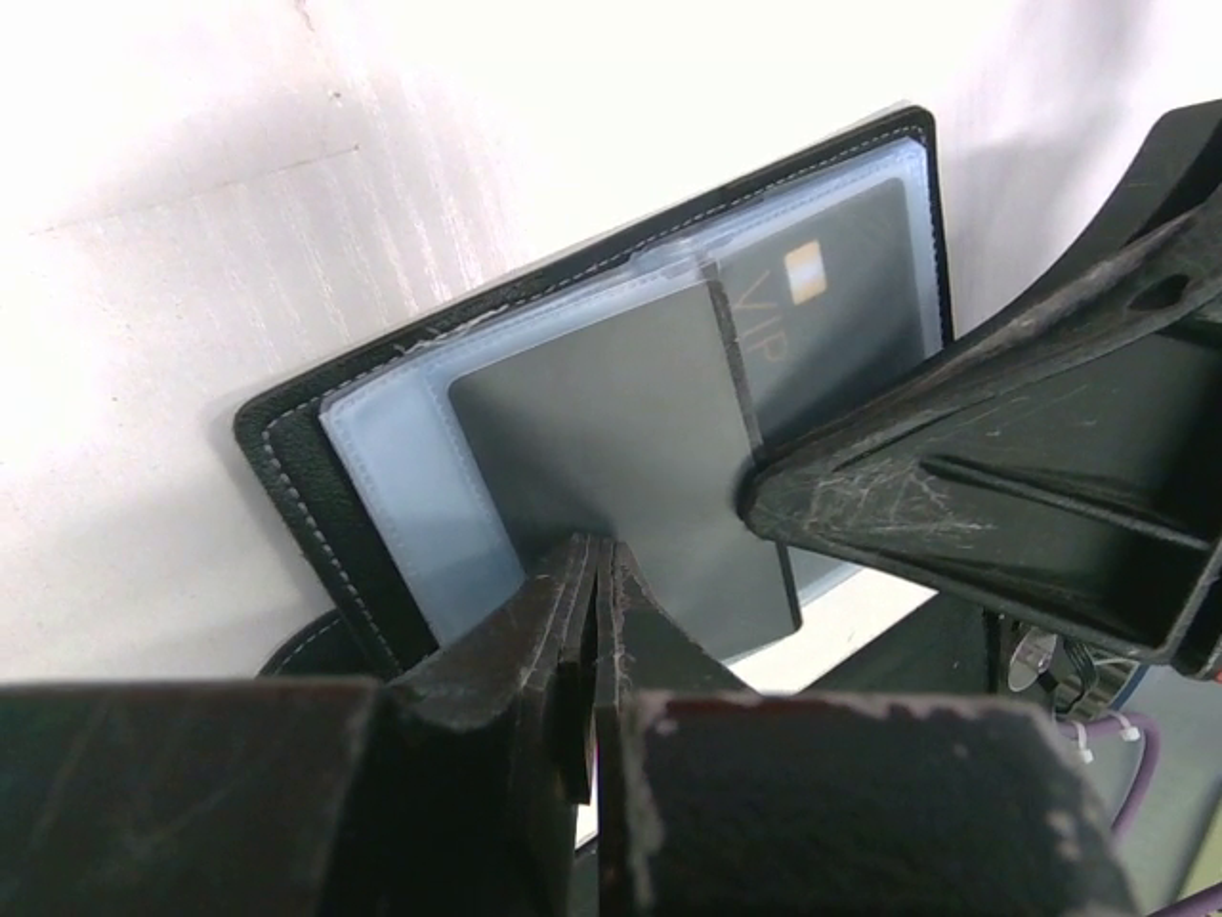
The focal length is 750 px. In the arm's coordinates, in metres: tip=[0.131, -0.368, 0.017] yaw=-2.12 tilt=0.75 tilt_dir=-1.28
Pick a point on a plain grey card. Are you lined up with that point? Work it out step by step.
Plain grey card: pixel (608, 430)
Spot straight below the gripper: (575, 530)
Gap right in the image ≈ 0.003 m
Gap up in the image ≈ 0.024 m
Image right, in the arm's axes = (cos(yaw), sin(yaw)) = (cos(-2.12), sin(-2.12)) = (-0.522, -0.853)
Image up, in the arm's axes = (-sin(yaw), cos(yaw)) = (0.853, -0.522)
Move = gap right · image right + gap up · image up = 0.003 · (-0.522, -0.853) + 0.024 · (0.853, -0.522) = (0.019, -0.015) m
New position = tip + move = (0.131, -0.368) + (0.019, -0.015) = (0.150, -0.383) m
Length of the move = √(0.019² + (-0.015)²) = 0.024 m
Lined up (within 0.02 m)? 0.024 ≥ 0.02, so no
